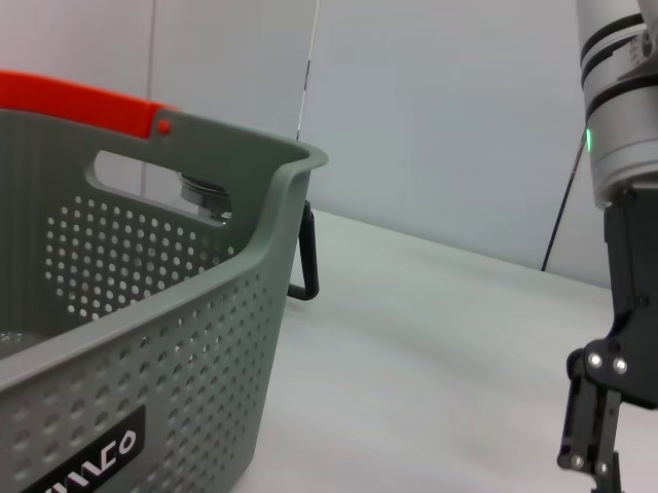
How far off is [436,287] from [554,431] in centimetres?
26.8

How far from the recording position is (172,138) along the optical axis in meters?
0.39

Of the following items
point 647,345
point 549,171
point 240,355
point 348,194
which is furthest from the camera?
point 348,194

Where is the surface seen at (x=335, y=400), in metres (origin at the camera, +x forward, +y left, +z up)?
(0.466, -0.010, -0.111)

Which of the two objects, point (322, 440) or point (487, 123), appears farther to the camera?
point (487, 123)

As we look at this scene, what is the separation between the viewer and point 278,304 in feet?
1.10

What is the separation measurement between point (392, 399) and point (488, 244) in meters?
0.46

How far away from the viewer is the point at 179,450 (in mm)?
275

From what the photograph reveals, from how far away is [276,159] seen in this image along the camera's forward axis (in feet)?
1.17

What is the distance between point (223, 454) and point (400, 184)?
64.8cm

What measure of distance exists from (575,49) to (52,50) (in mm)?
619

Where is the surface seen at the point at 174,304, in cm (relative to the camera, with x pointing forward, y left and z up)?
(21.7, 5.1, -1.9)

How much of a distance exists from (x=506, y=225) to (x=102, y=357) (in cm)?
75.1

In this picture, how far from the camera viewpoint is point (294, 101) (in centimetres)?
92.6

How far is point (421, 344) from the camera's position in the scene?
57.7 centimetres

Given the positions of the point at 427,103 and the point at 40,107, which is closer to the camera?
the point at 40,107

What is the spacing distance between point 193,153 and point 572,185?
607mm

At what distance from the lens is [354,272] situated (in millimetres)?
724

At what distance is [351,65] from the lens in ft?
2.96

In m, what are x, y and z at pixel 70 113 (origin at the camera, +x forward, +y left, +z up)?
(0.408, 0.163, 0.089)

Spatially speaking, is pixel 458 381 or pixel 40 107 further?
pixel 458 381

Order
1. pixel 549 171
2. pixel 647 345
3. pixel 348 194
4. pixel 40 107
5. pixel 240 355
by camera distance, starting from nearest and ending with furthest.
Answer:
pixel 647 345
pixel 240 355
pixel 40 107
pixel 549 171
pixel 348 194

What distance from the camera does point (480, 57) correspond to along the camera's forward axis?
2.742 feet
